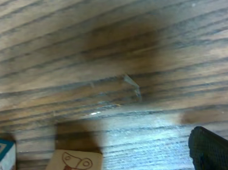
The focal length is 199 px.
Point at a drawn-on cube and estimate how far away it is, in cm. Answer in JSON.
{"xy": [74, 163], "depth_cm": 11.0}
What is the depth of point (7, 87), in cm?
11.5
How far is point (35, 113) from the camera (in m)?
0.12
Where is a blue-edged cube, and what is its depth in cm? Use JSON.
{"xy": [3, 152], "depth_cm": 11.2}
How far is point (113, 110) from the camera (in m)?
0.11
